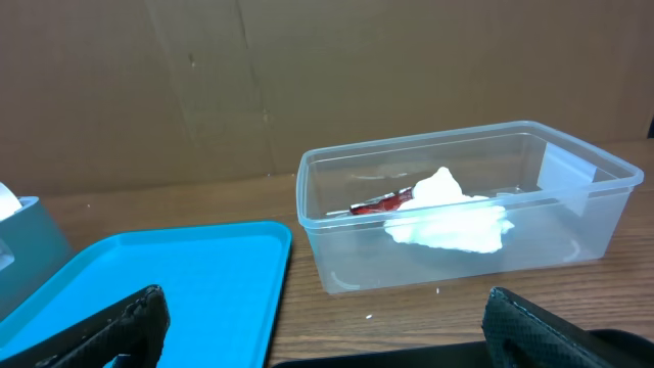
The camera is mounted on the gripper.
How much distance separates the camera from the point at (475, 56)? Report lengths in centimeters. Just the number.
53.7

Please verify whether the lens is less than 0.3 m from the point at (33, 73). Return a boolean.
false

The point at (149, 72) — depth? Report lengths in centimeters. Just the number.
57.6

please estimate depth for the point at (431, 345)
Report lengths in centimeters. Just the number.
28.0

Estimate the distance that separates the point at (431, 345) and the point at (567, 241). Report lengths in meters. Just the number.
0.171

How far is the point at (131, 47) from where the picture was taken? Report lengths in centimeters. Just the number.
55.8

